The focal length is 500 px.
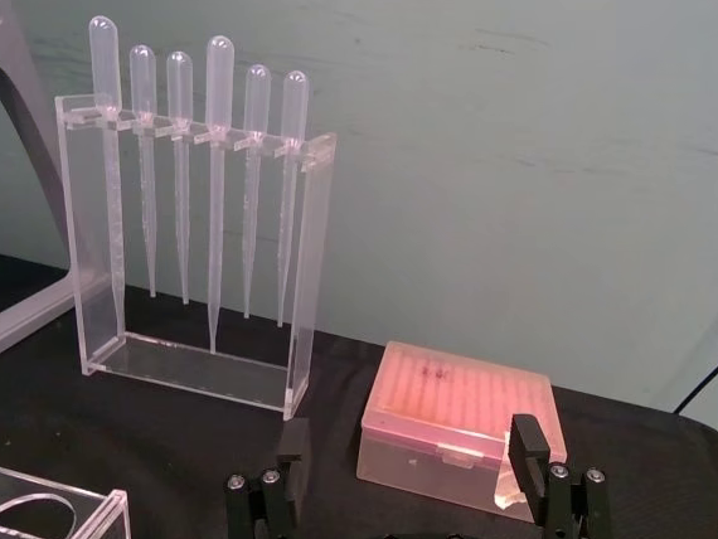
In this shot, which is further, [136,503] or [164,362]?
[164,362]

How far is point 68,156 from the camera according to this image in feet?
0.979

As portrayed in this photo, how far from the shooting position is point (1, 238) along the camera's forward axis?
35.09 inches

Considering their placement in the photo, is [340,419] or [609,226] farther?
[609,226]

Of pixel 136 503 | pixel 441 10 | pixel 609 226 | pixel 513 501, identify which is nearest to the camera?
pixel 136 503

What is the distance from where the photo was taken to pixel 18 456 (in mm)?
293

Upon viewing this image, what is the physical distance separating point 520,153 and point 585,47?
139 mm

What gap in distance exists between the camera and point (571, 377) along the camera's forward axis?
75.8 cm

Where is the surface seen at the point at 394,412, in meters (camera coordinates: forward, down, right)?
(0.293, 0.085, 0.021)

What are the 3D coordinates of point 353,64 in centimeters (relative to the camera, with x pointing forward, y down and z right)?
(64.7, -26.7, -0.7)

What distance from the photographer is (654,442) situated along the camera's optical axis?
0.373 meters

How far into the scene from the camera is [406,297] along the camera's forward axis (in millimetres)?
750

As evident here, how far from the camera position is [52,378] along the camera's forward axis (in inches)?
13.76

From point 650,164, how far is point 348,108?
390mm

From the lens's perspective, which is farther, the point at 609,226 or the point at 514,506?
the point at 609,226

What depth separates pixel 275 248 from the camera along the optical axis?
0.785m

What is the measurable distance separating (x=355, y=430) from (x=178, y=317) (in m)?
0.194

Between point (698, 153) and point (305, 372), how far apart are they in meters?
0.539

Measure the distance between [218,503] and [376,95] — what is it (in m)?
0.526

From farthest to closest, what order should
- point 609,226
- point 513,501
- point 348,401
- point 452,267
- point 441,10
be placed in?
point 452,267
point 609,226
point 441,10
point 348,401
point 513,501

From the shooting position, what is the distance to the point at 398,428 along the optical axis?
0.294 meters

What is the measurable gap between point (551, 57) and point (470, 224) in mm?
228

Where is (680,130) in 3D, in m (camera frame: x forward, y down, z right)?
(0.571, -0.164, 0.379)
